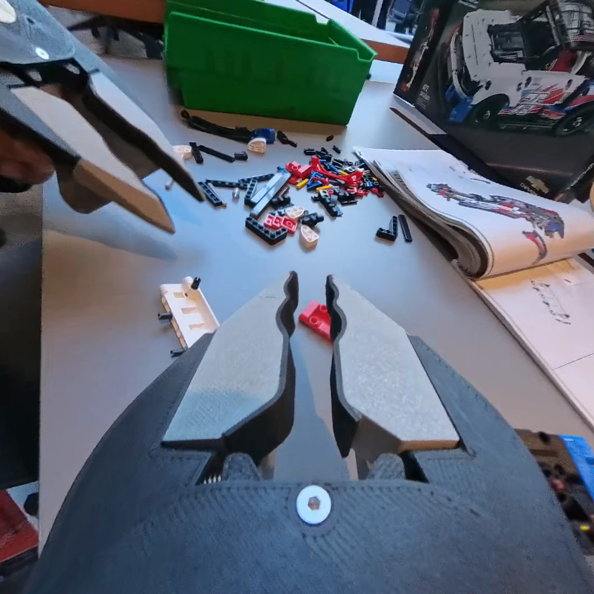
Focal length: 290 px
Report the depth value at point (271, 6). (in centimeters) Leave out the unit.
51.9
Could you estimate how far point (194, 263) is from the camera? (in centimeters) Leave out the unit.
25.7
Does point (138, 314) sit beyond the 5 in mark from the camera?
yes
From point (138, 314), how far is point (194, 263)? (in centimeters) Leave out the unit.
6.4
